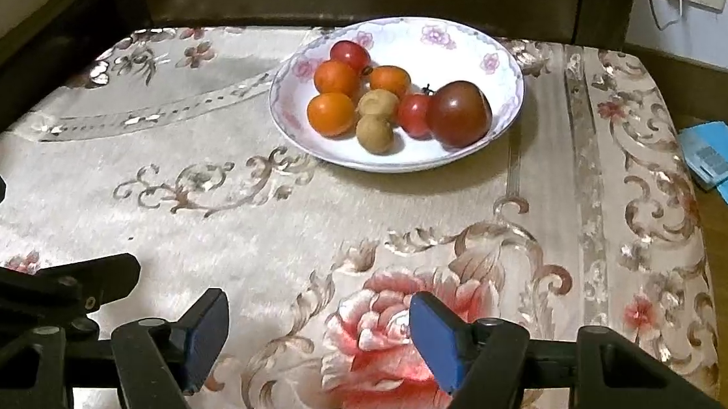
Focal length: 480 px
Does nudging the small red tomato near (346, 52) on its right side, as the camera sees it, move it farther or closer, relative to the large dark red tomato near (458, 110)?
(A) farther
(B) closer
A
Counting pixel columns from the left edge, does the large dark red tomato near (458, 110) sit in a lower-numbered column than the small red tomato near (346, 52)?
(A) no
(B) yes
A
